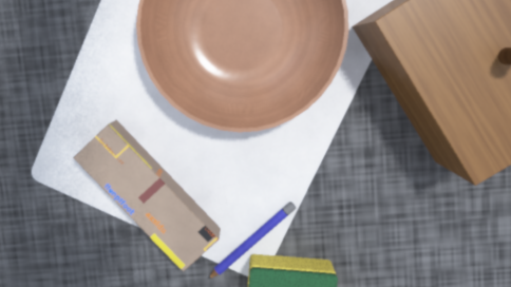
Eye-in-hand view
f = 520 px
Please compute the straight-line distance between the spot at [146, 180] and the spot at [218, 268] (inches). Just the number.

4

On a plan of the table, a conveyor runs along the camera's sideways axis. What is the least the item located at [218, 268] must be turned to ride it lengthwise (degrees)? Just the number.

42

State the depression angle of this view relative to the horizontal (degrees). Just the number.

80

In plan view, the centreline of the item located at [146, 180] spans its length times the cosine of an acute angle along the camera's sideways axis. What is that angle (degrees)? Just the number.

47

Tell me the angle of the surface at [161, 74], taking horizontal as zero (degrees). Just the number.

60

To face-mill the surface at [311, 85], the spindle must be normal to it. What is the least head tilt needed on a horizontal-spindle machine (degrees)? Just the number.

33

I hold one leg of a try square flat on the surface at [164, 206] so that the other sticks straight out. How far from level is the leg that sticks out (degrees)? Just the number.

90

